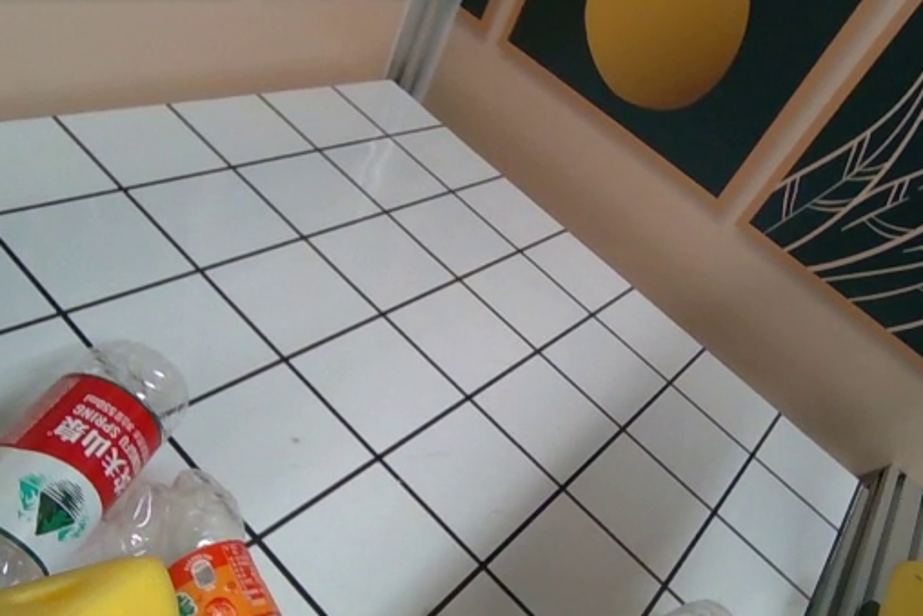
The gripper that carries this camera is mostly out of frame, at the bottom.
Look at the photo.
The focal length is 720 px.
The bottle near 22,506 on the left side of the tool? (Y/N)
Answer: Y.
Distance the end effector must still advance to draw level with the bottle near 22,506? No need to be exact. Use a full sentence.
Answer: Looking down the gripper's axis, the fingertips are behind the bottle near 22,506 by 18 centimetres.
